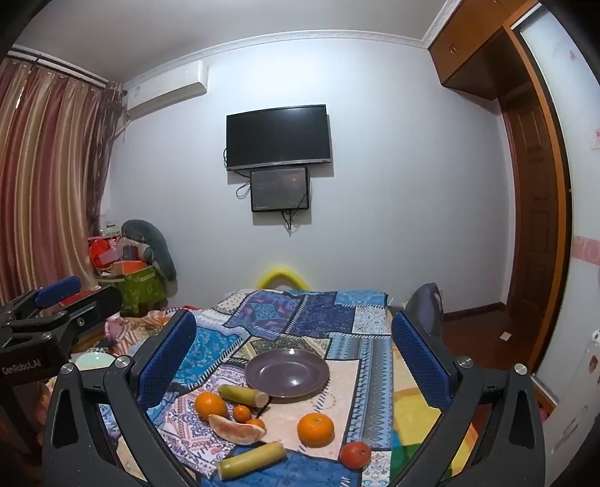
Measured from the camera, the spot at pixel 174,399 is 13.9in away.
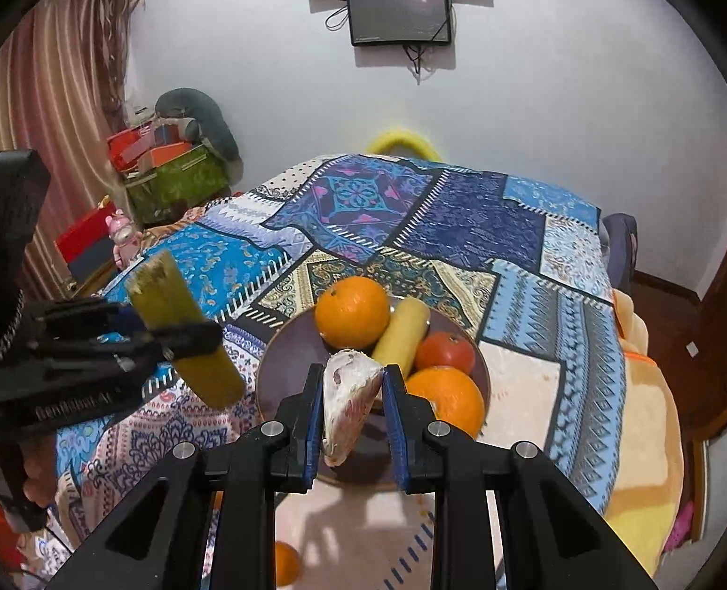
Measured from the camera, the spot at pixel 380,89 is 39.3in away.
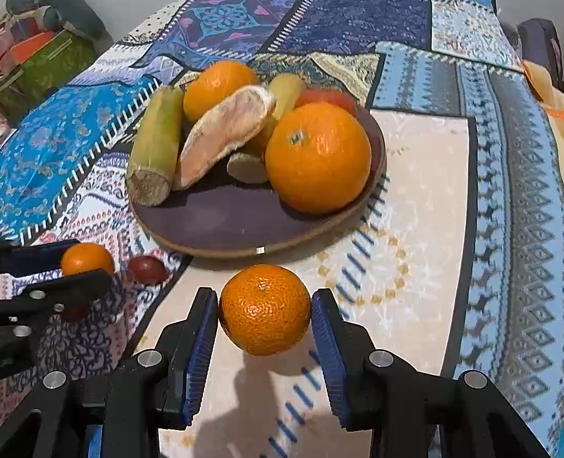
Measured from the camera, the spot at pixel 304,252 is 7.4in away.
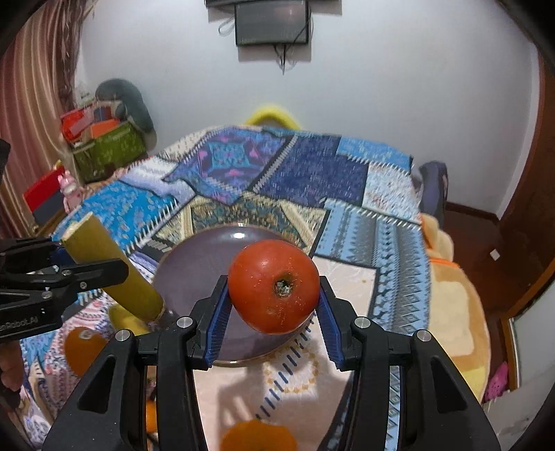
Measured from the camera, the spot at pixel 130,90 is 38.8in away.
